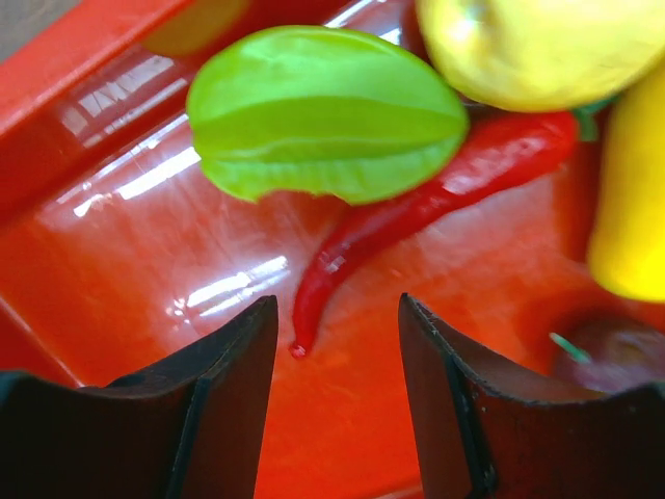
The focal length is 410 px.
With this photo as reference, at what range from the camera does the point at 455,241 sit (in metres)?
0.19

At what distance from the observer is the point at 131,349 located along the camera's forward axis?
222mm

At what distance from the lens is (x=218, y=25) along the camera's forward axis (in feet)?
0.40

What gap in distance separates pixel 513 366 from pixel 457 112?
0.299 feet

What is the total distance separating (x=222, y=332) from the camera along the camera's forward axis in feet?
0.35

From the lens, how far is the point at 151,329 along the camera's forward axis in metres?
0.22

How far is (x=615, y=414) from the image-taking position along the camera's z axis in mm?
37

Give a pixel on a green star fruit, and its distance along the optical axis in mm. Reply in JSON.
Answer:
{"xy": [323, 113], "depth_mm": 131}

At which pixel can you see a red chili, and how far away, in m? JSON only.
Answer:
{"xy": [416, 213], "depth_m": 0.162}

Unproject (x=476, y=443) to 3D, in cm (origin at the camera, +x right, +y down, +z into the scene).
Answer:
(2.2, 3.0, 6.5)

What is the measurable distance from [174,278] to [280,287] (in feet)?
0.18

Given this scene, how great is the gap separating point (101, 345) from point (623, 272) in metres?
0.25

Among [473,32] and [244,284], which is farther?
[244,284]

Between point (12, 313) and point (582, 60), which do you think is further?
point (12, 313)

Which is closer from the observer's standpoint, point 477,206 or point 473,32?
point 473,32

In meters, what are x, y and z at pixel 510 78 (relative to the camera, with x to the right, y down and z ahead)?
(0.049, -0.051, 0.117)

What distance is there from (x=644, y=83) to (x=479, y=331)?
126mm

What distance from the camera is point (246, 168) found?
0.459ft

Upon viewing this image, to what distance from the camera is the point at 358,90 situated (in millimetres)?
129
